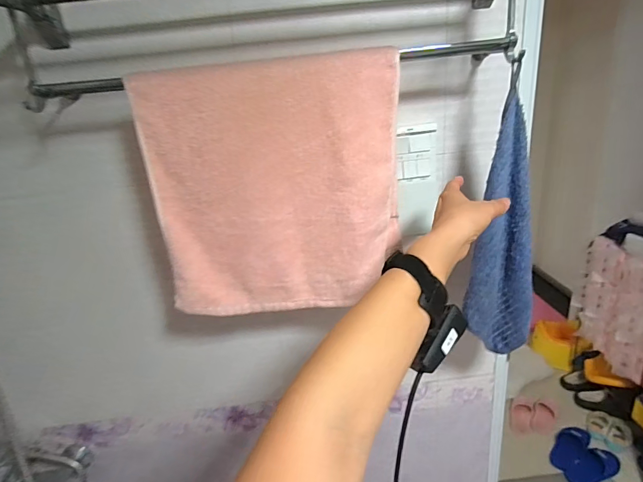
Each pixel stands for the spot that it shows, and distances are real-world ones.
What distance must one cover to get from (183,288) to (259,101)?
0.272 m

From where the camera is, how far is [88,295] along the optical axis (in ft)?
2.473

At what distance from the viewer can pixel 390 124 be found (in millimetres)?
481

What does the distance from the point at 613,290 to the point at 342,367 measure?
1785 mm

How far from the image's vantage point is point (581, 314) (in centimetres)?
181.7

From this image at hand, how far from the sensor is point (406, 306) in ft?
1.019

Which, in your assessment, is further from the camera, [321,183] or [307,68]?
[321,183]

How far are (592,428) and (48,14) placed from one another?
2295mm

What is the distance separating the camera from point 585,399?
179.3cm

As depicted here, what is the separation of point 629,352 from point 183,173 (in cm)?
187.9

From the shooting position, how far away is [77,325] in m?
0.754

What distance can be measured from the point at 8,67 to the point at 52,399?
0.598 metres

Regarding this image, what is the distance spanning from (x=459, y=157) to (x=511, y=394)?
5.298 feet

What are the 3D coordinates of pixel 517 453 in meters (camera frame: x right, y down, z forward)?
(0.809, 0.880, 1.554)

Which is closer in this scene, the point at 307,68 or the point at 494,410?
the point at 307,68

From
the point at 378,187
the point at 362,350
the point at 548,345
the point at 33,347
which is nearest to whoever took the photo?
the point at 362,350

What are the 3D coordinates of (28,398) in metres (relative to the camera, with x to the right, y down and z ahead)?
(-0.541, 0.290, 0.693)

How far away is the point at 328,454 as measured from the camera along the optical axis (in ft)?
0.730

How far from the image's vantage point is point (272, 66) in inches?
17.93

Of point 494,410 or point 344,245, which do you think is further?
point 494,410

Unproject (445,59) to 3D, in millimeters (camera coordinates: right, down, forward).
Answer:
(181, -264, 547)

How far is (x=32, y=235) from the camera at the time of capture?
2.144ft

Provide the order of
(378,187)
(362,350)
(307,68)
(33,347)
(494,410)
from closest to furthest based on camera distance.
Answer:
(362,350), (307,68), (378,187), (33,347), (494,410)
